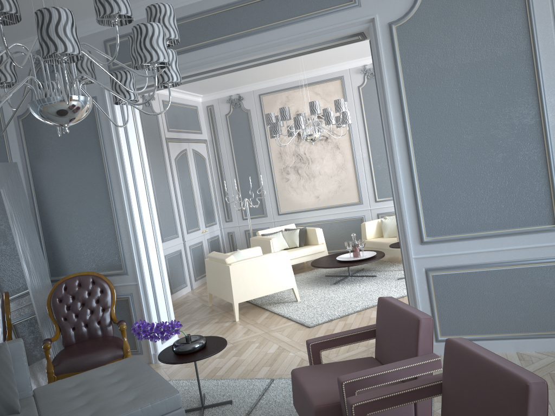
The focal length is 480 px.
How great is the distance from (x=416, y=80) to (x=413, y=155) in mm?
472

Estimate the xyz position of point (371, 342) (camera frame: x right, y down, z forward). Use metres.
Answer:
(0.70, 1.06, 3.58)

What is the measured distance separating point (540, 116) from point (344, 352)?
2.02 meters

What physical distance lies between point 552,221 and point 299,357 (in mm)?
1909

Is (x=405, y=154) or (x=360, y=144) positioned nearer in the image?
(x=405, y=154)

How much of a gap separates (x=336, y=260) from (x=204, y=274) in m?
2.14

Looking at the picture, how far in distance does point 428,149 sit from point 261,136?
4.40 metres

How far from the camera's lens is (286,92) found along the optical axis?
7065 mm

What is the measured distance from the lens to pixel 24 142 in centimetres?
406

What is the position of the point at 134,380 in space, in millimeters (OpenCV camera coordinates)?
(-772, 975, 2590)

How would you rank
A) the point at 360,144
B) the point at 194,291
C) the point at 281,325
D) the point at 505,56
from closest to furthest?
the point at 505,56, the point at 281,325, the point at 194,291, the point at 360,144

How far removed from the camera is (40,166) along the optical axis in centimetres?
404

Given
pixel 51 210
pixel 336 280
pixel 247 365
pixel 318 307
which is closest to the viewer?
pixel 247 365

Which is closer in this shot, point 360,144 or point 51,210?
point 51,210

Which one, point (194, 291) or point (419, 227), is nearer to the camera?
point (419, 227)

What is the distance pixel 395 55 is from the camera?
10.0 feet

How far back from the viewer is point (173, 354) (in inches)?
111

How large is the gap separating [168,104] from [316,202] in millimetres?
5155

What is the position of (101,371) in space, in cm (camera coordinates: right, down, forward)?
(-103, 101, 281)

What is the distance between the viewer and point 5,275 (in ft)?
11.9

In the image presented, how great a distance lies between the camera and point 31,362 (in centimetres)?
366

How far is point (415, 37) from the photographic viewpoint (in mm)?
3025

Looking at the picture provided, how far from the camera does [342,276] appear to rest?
228 inches
